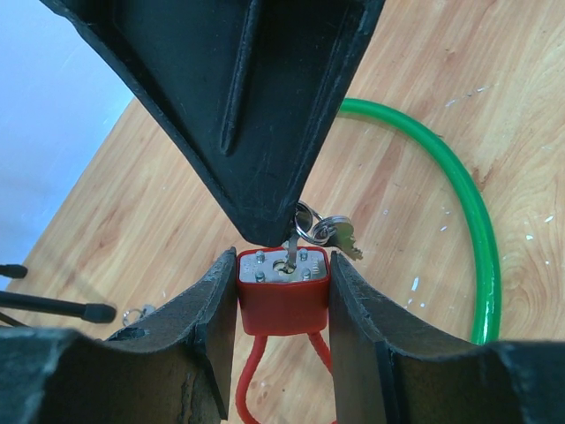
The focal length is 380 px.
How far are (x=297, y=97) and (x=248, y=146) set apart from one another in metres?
0.02

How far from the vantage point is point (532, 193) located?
0.21 m

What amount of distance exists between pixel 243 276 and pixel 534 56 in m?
0.25

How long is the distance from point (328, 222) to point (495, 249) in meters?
0.12

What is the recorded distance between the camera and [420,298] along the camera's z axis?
22.0 cm

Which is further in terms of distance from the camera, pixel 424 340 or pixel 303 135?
pixel 303 135

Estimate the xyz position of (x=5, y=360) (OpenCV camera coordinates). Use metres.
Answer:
(-0.024, 0.013, 0.033)

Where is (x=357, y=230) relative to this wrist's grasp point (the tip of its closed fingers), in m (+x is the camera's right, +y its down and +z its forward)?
(0.050, -0.006, 0.114)

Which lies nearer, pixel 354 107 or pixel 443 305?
pixel 443 305

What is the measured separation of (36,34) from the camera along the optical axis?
19.10 inches

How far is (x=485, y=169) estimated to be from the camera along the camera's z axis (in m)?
0.23

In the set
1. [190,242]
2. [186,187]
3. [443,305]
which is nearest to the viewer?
[443,305]

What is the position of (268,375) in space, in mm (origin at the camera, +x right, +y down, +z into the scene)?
(-9, 108, 250)

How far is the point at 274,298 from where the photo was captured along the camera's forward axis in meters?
0.13

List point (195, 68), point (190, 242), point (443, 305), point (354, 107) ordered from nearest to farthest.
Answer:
point (195, 68) < point (443, 305) < point (354, 107) < point (190, 242)

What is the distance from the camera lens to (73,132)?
545 millimetres

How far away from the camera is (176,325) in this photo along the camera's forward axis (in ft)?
0.26

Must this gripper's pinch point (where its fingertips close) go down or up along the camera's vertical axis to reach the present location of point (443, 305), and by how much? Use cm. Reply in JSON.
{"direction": "down", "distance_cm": 3.3}

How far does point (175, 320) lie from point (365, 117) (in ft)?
0.85

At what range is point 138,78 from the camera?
9.0 cm

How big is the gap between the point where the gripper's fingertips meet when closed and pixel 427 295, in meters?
0.11

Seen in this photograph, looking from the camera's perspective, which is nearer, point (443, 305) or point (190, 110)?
point (190, 110)

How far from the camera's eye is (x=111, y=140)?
0.54m

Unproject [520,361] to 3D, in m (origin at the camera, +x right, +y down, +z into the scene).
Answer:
(0.021, 0.013, 0.033)

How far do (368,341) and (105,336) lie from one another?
35.1 centimetres

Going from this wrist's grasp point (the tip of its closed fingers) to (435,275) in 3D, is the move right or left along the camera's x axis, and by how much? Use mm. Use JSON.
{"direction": "right", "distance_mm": 88}

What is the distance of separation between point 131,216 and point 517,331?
1.234 ft
